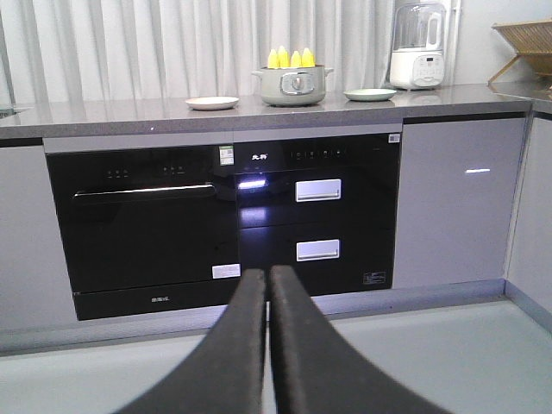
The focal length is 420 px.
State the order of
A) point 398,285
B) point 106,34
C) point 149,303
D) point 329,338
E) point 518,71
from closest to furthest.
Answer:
point 329,338, point 149,303, point 398,285, point 106,34, point 518,71

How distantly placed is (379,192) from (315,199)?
0.240 meters

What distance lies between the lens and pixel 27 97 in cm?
190.4

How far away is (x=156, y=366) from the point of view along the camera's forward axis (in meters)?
1.482

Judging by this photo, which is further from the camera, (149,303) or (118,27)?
(118,27)

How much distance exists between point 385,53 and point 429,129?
0.672 meters

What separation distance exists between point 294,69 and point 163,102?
61.6 cm

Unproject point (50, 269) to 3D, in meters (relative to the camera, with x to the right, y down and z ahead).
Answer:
(-0.735, 0.271, 1.469)

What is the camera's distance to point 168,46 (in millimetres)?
1888

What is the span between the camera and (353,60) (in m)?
2.032

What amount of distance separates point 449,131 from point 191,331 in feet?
3.926

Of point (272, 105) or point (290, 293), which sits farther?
point (272, 105)

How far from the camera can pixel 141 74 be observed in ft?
6.298

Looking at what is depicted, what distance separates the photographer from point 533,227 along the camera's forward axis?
155.9cm

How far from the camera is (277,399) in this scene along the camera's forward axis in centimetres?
10.2

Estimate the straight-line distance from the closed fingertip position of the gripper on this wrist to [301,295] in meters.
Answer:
0.023

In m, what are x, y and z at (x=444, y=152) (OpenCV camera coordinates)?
(0.633, -0.134, 1.532)

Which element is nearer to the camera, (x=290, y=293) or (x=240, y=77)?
(x=290, y=293)

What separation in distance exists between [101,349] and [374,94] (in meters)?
1.374

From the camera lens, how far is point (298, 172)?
1.492m

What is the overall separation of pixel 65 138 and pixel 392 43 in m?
1.466

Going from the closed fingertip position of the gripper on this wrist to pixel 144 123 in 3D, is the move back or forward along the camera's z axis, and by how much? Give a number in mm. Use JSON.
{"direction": "forward", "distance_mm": 1243}

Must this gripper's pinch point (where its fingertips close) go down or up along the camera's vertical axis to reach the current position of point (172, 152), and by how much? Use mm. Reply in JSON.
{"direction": "up", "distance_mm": 154}

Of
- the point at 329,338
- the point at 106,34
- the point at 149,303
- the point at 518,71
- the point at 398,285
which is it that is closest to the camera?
the point at 329,338

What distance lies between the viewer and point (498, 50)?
2.094 m

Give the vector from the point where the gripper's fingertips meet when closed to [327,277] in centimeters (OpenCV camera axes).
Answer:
(23.3, 30.7, 152.9)

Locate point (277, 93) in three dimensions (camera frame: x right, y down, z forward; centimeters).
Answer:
(3.8, -34.0, 151.1)
